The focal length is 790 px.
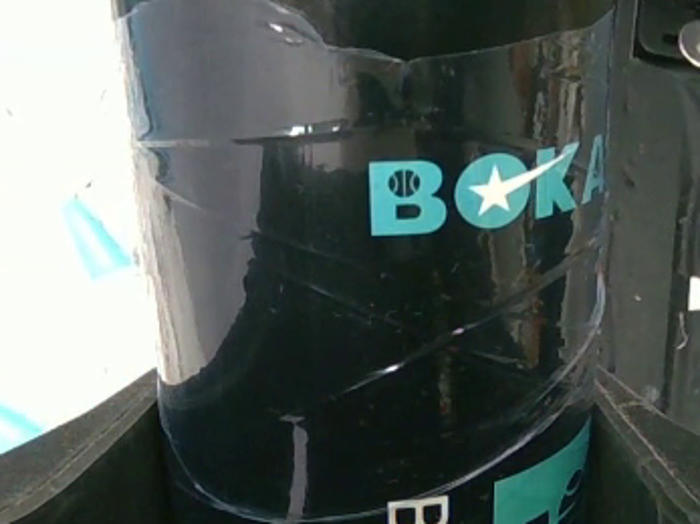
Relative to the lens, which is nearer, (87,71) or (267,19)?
(267,19)

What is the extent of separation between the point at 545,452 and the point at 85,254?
0.30 m

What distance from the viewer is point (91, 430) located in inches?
4.31

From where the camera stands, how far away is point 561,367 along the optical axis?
94mm

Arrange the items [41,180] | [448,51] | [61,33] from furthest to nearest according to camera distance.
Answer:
[61,33]
[41,180]
[448,51]

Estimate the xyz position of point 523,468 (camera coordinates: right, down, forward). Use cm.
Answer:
(2.1, 2.5, 9.4)

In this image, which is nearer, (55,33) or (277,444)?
(277,444)

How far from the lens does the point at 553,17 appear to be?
0.263ft

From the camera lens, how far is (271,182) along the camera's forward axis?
0.268ft

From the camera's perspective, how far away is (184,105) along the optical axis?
84 mm

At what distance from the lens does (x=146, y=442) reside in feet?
0.38

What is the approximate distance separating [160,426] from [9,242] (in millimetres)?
268

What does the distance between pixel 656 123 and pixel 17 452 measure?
1.127 feet

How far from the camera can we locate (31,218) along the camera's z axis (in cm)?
36.3

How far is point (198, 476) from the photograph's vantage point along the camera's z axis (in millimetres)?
100

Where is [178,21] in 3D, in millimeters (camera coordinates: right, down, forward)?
(-17, -24, 82)

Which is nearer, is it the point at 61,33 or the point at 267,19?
the point at 267,19

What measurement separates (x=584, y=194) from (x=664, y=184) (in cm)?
29.8

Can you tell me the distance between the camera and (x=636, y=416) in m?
0.11

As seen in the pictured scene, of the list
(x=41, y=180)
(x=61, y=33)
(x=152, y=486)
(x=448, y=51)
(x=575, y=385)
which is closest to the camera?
(x=448, y=51)

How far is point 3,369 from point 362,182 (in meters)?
0.30

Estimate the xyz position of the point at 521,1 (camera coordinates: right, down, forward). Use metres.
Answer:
(0.017, -0.026, 0.078)
